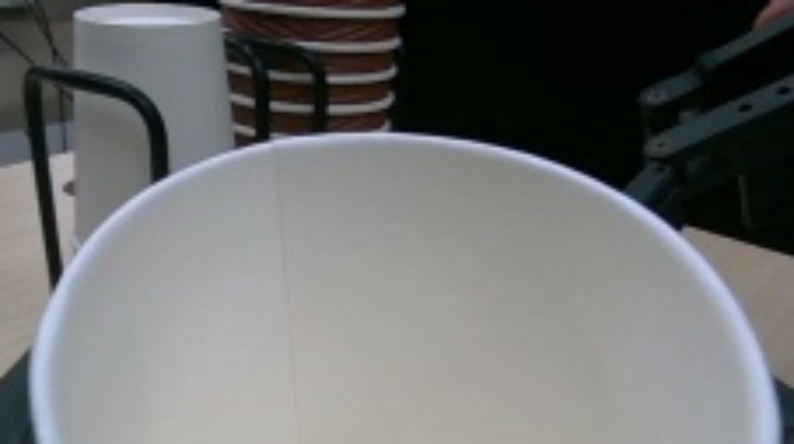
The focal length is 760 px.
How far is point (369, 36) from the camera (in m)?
0.343
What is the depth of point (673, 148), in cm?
21.5
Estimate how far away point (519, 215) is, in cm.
9.6
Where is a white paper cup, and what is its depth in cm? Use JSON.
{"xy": [407, 428], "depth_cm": 13.0}
